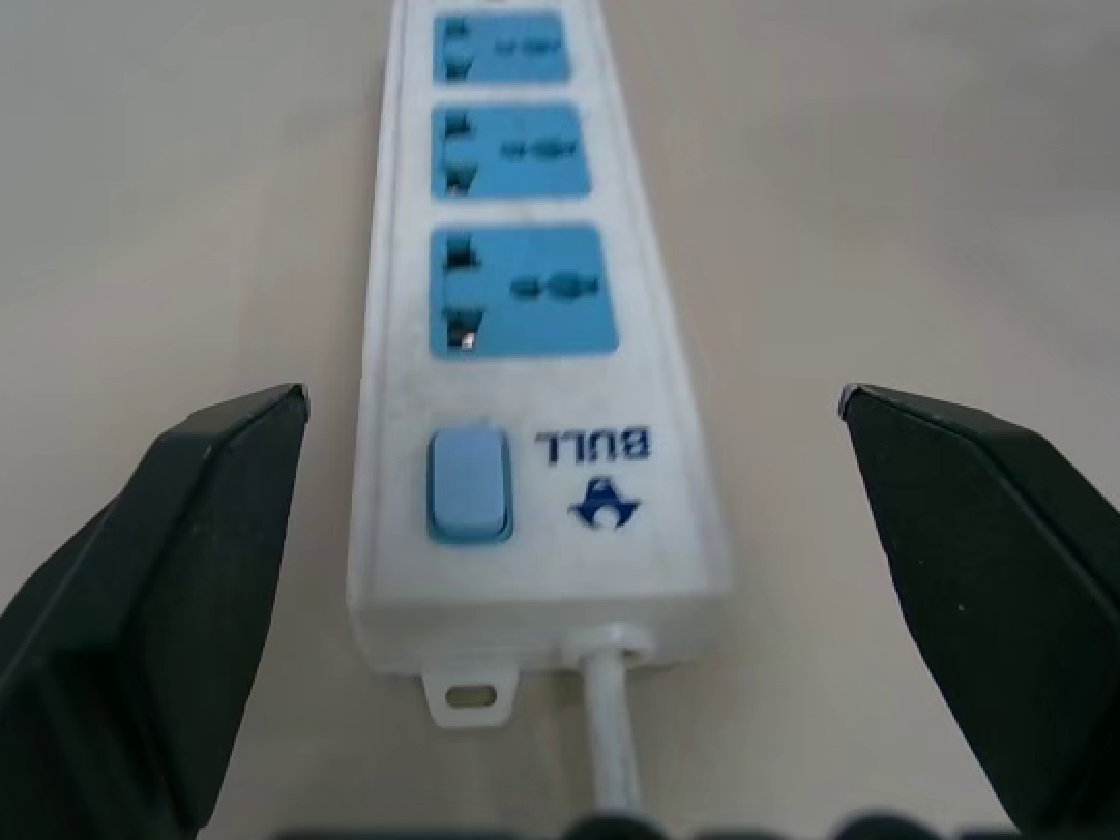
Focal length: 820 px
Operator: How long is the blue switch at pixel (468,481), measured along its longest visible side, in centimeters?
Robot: 1.7 cm
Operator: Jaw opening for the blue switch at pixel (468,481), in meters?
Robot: 0.012 m
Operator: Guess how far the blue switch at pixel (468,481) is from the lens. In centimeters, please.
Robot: 11.7 cm
